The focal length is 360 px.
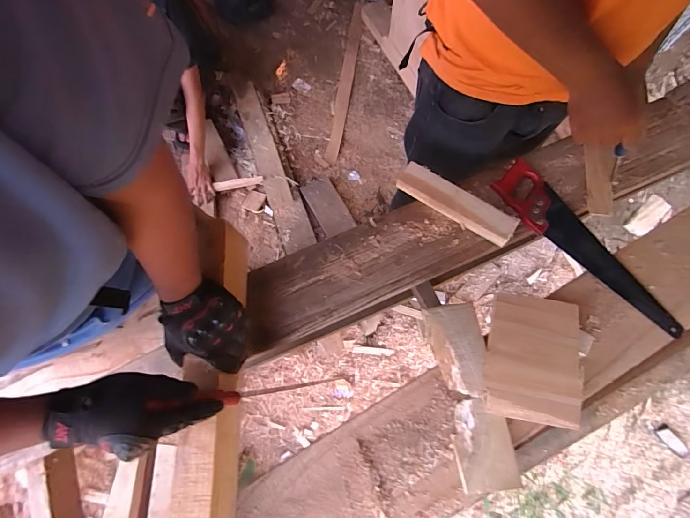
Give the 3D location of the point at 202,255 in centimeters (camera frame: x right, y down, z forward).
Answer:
(-23.1, -0.7, 59.2)

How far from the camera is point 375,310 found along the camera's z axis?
76.5cm

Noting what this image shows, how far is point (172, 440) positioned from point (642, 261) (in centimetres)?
142.0

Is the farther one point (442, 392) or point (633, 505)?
point (633, 505)

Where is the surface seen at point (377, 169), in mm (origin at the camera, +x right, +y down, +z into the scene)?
(132, -364, 1464)

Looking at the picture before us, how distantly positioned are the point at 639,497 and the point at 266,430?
1.673 m

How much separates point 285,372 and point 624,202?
1.545 meters

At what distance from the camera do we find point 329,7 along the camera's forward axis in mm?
1594

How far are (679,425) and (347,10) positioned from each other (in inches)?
91.89

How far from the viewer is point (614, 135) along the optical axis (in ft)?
1.704

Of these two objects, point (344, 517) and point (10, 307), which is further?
point (344, 517)

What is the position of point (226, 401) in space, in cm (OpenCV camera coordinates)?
(-16.0, 19.1, 49.5)

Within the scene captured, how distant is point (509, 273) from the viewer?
4.290 ft

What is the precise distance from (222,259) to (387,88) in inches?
49.00

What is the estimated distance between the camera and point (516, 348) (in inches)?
23.49

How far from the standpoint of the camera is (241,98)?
4.792 feet

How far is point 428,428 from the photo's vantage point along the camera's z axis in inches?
23.97

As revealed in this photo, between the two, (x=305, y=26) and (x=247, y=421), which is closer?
(x=247, y=421)

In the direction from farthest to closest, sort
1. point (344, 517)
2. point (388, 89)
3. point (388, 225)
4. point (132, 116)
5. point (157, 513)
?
point (388, 89), point (157, 513), point (388, 225), point (344, 517), point (132, 116)

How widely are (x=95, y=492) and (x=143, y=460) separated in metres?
0.155

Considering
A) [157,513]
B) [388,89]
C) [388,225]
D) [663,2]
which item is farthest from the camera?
[388,89]

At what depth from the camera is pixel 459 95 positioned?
2.150 ft

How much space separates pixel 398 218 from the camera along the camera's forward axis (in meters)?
0.721
